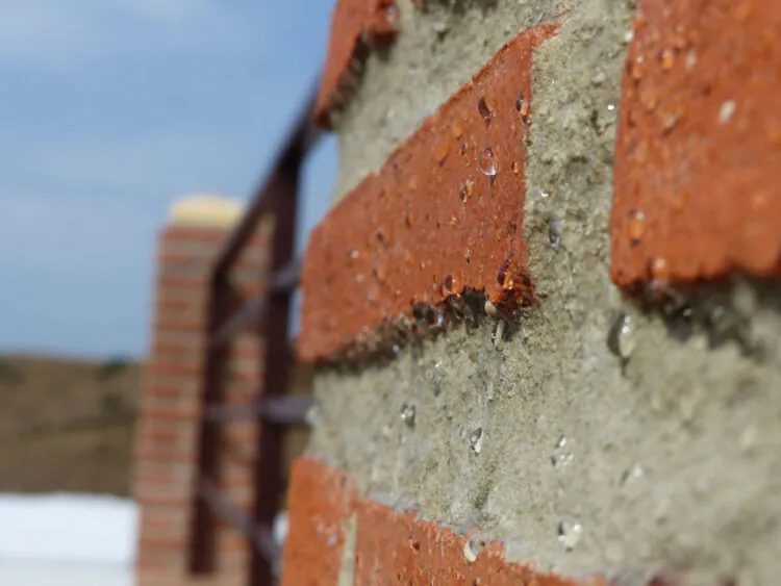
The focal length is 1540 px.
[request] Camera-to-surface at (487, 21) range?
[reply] ~17.7 inches
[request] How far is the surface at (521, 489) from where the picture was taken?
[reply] ~16.5 inches
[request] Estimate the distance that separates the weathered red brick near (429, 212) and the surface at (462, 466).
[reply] ~2.9 inches
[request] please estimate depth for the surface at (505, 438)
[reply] ~16.8 inches
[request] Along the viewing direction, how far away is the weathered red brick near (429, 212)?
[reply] ~17.8 inches
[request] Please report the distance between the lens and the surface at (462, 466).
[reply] ~17.4 inches
